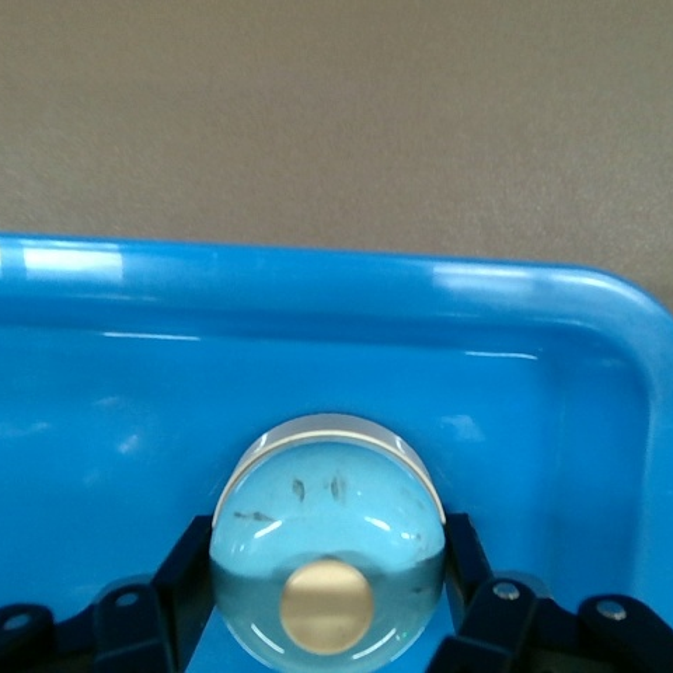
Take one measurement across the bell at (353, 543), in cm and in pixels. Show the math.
Actual size ≈ 5.6 cm
Edges: (211, 543), (445, 543)
Size in the image = 445 - 211 = 234 px
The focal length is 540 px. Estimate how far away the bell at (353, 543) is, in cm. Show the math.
Distance = focal length × actual size / size in the image = 540 × 5.6 / 234 = 12.9 cm
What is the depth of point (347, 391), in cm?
15.3
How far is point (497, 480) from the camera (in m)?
0.155
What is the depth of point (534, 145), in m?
0.151
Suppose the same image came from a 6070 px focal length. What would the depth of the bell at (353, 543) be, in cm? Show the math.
Distance = focal length × actual size / size in the image = 6070 × 5.6 / 234 = 145.3 cm
